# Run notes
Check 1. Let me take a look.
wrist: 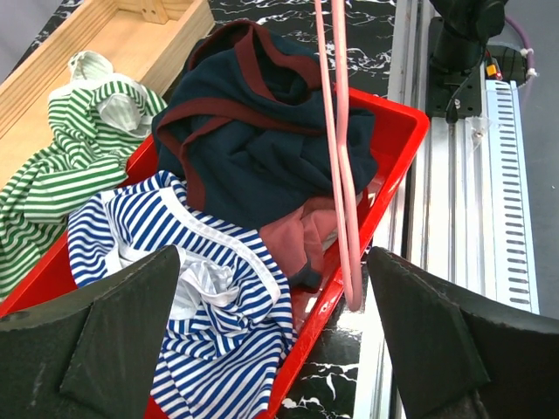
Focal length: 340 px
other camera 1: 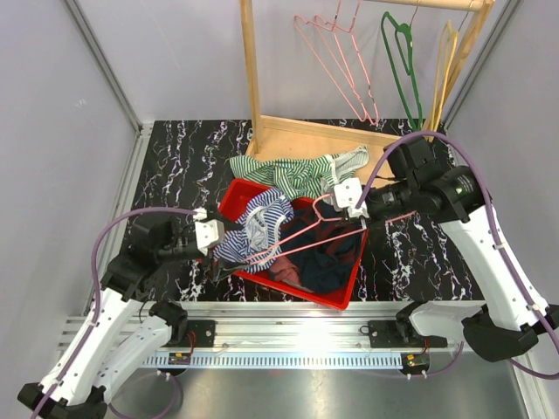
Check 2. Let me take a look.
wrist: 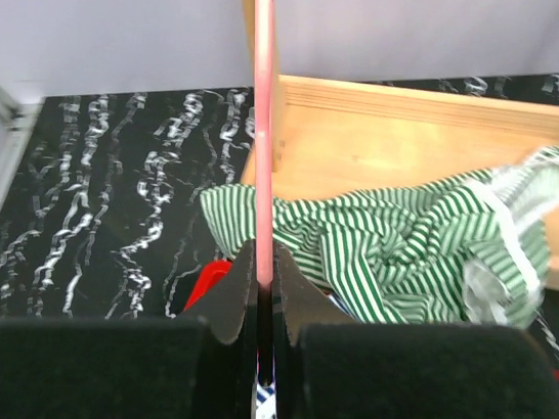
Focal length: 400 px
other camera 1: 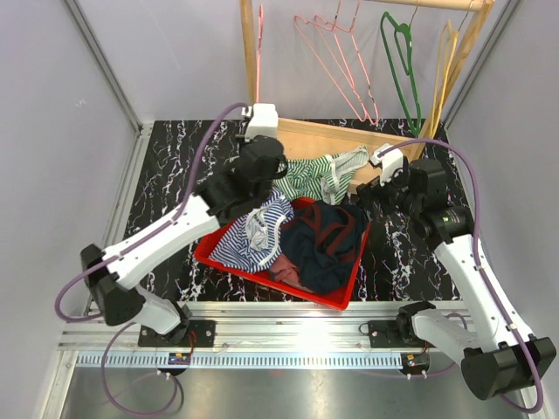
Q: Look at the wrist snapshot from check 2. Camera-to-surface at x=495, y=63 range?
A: Around 610 mm
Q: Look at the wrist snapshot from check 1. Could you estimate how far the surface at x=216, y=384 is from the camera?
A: Around 307 mm
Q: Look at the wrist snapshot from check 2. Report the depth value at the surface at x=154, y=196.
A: Around 570 mm
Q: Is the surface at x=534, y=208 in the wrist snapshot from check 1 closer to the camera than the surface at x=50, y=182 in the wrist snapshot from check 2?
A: Yes
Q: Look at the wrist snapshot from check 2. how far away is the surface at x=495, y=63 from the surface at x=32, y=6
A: Around 676 mm
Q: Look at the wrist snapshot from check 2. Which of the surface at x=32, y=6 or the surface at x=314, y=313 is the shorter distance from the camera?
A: The surface at x=314, y=313
